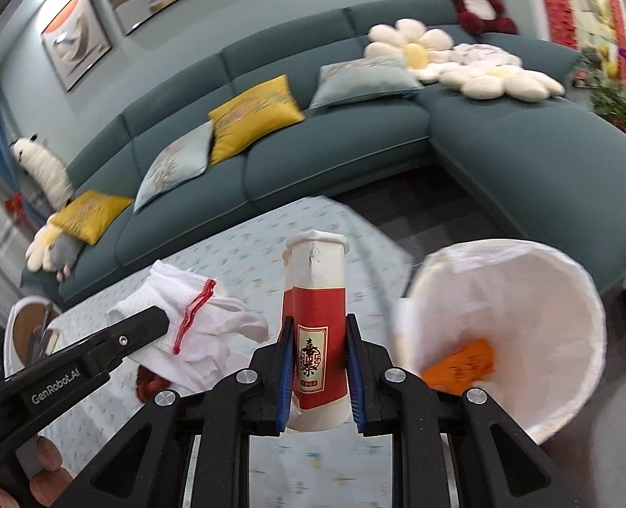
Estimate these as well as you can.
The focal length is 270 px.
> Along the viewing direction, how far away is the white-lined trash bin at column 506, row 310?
Roughly 33.0 centimeters.
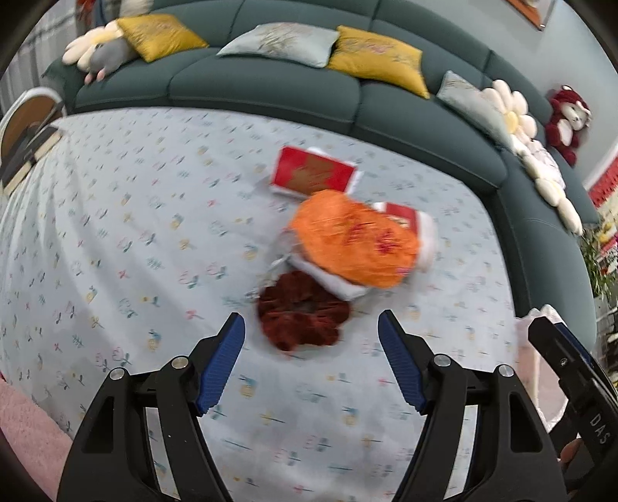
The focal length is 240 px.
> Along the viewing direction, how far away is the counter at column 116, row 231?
Roughly 21.7 centimeters.
